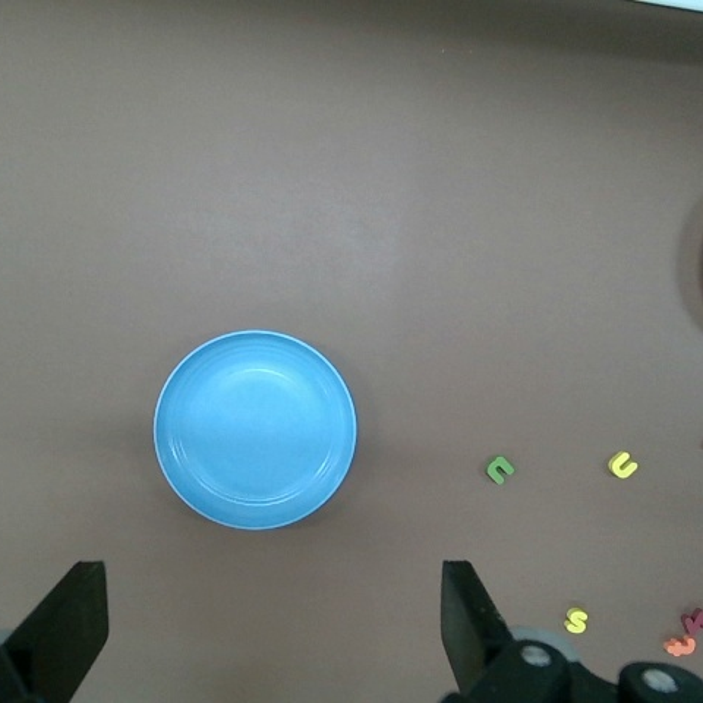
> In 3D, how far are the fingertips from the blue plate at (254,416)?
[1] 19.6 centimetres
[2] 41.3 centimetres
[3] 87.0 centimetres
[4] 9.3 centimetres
[2] 41.3 centimetres
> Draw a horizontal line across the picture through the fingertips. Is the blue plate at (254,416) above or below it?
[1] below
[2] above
[2] above
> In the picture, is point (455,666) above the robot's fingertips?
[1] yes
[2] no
[2] no
